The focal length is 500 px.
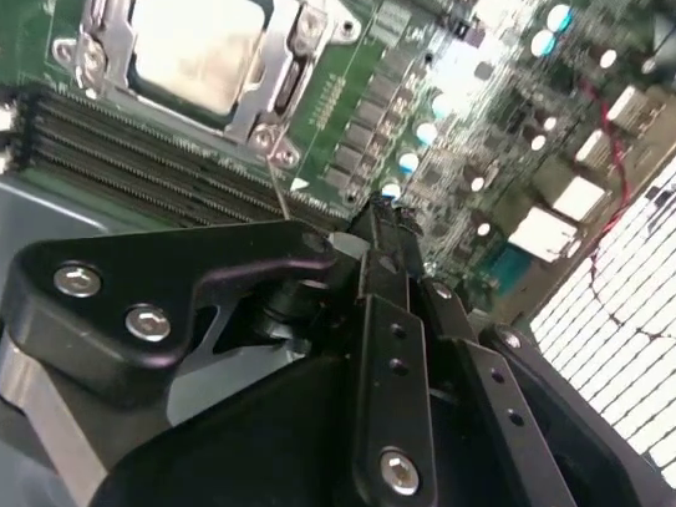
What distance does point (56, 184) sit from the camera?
0.717ft

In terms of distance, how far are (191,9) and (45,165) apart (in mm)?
96

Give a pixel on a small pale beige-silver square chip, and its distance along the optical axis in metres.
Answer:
(198, 39), 0.180 metres

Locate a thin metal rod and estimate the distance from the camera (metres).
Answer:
(276, 183), 0.216 metres

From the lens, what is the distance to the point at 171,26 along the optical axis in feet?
0.584

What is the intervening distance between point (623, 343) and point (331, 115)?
0.438 feet

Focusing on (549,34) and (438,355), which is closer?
(438,355)

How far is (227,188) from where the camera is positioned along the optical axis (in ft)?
0.711

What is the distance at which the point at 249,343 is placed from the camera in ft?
0.349

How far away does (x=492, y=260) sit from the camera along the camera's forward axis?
22.8 centimetres

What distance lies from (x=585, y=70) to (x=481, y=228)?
7.2 centimetres

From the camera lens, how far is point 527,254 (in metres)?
0.216

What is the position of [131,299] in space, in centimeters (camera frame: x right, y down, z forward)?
(-3.0, 0.7, 7.3)

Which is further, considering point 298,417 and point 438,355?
point 438,355

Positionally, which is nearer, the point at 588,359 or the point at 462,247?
the point at 588,359

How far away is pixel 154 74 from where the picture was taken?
18.7cm

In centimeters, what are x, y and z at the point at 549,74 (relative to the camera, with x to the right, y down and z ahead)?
(8.1, -6.9, 18.7)

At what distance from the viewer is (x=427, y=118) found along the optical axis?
19.8 cm

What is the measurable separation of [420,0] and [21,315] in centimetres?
16.3
